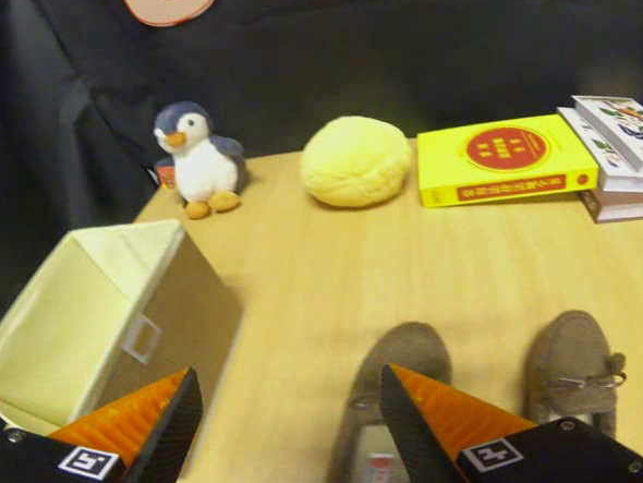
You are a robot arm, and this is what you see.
Side to side, the width of the round yellow plush @ (353, 164) is about 15.9 centimetres.
The distance between the lens and the small penguin toy @ (208, 156) is 60.0 centimetres.
From the lens, the storage box @ (170, 316) is about 29.8 centimetres away.
The direct distance between the storage box @ (170, 316) and the round yellow plush @ (353, 164) works out to 32.9 centimetres.
